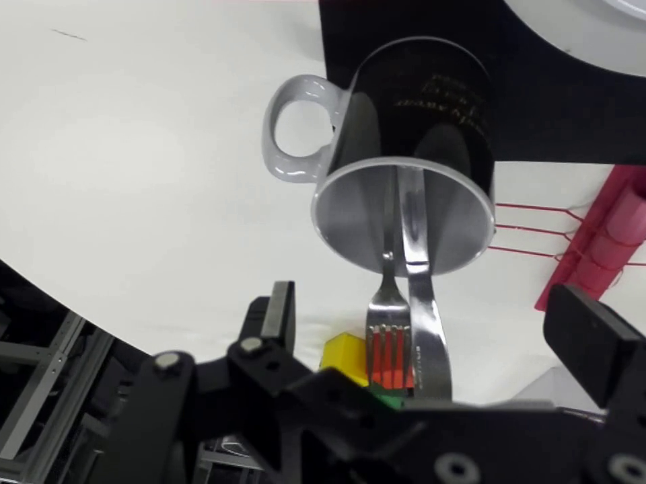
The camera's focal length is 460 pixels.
How far away from the viewer does the fork at x=387, y=313 sit? Measure in centimeters. A rough figure will do. Answer: I'd estimate 25 centimeters.
Estimate how far the silver knife at x=428, y=336 lies from the mug at x=426, y=108 in the physical scene. Measure in centimeters. A rough figure will do. Answer: Just about 11 centimeters.
I'm checking: the silver knife at x=428, y=336 further than 10 centimeters from the camera? Write 1 for yes and 0 for no. Answer: 1
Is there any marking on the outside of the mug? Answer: Yes, there is faint gold-coloured lettering on its dark outer surface.
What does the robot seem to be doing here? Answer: It seems to be handling or sorting items on a table, though the photo doesn't show exactly which step it is on.
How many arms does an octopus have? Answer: An octopus has eight arms.
Which of these is closer to the viewer: point x=521, y=83 or the mug at x=426, y=108? Answer: I'd say the mug at x=426, y=108.
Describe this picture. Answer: A gripper is held over a white table where a mug lies on its side with a fork and a knife sticking out of it, near a black mat, some colourful blocks and a red object with thin red strands.
